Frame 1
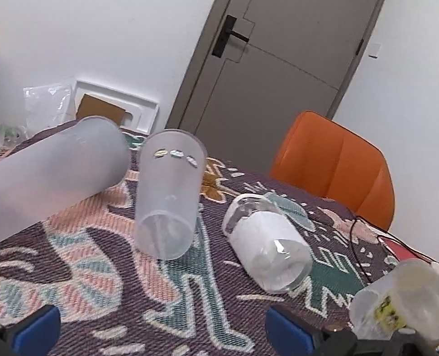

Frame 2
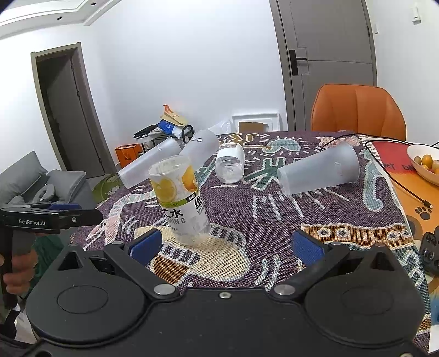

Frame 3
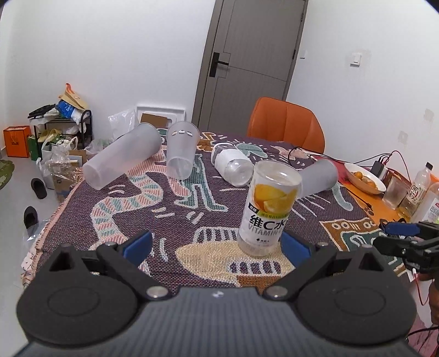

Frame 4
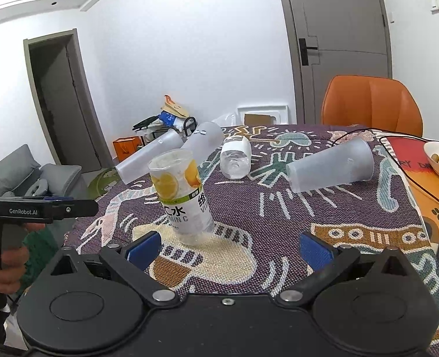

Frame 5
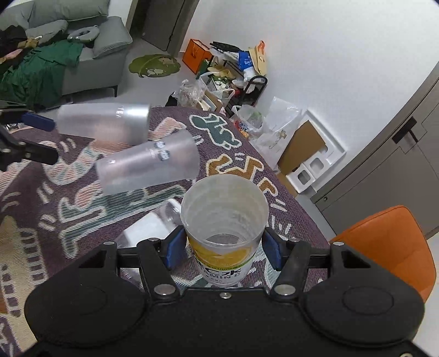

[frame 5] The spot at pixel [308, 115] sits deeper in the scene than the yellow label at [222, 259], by 138.3 cm.
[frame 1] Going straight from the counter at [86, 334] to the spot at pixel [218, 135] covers 174.1 cm.
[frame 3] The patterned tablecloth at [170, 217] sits 32.3 cm from the camera.
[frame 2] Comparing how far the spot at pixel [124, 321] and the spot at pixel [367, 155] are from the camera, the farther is the spot at pixel [367, 155].
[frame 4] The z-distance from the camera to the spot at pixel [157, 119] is 221.8 cm.
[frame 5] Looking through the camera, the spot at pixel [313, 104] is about 146.0 cm away.
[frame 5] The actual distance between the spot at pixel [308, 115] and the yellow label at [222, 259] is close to 164.4 cm.
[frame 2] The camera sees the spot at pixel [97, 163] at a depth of 268.4 cm.
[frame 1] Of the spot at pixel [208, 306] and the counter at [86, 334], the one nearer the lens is the counter at [86, 334].
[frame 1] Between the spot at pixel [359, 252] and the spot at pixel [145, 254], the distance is 41.3 cm.
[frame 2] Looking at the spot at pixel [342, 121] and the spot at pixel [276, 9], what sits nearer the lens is the spot at pixel [342, 121].
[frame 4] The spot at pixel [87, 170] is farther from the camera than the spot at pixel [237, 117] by 99.2 cm.
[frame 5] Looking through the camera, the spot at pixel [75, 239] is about 22.4 cm away.
